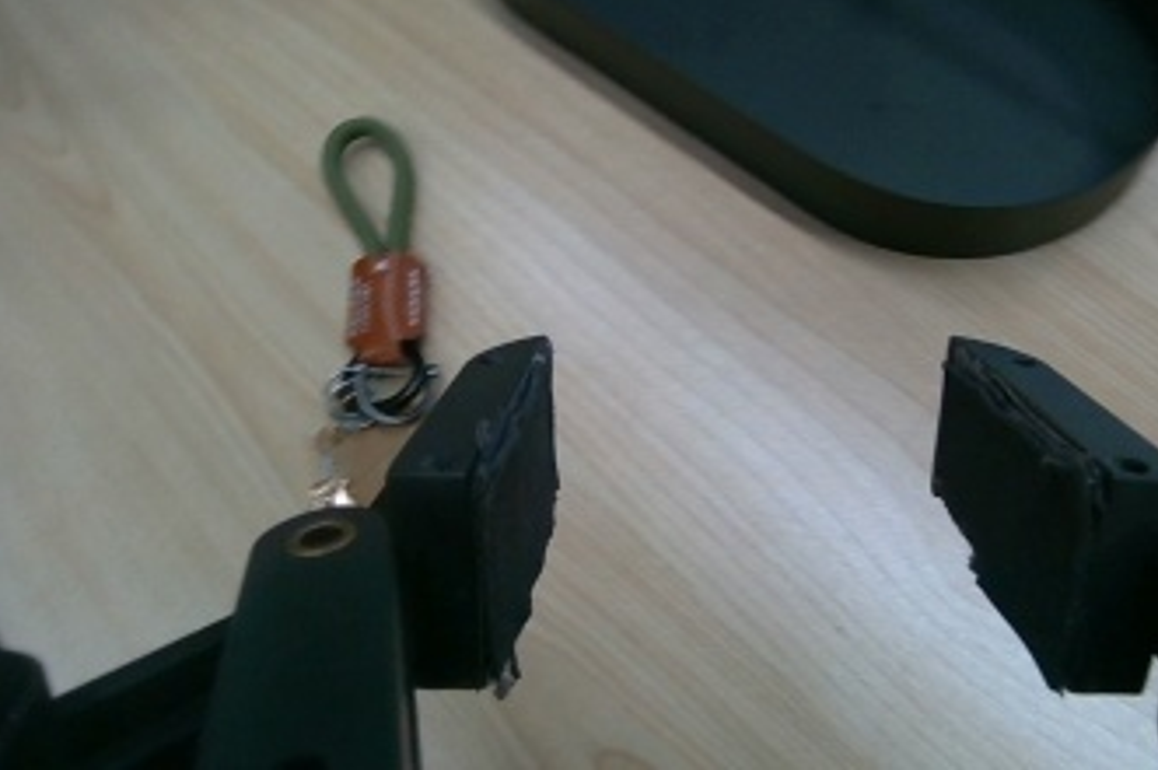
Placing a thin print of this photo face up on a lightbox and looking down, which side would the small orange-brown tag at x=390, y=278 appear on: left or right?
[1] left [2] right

[1]

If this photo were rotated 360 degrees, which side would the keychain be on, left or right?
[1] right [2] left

[2]

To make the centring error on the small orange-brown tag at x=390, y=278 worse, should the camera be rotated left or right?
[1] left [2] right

[2]

